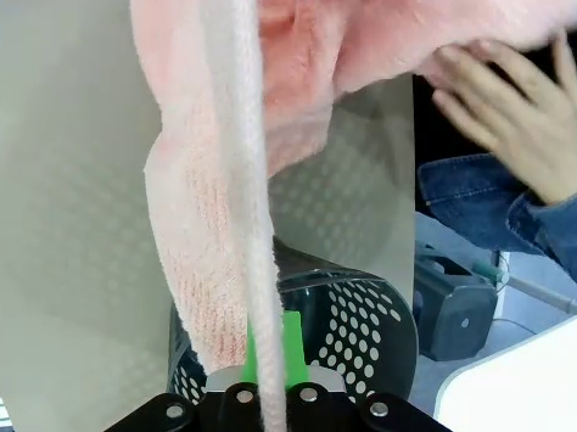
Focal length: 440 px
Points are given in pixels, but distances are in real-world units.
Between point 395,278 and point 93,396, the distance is 446 millimeters.
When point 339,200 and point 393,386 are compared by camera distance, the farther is point 339,200.
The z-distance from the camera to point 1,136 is 402 millimeters.
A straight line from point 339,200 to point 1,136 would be 413 millimeters long.
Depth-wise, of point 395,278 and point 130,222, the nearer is point 130,222.
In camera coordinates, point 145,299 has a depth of 495 millimeters.
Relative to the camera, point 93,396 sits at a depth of 492 millimeters.
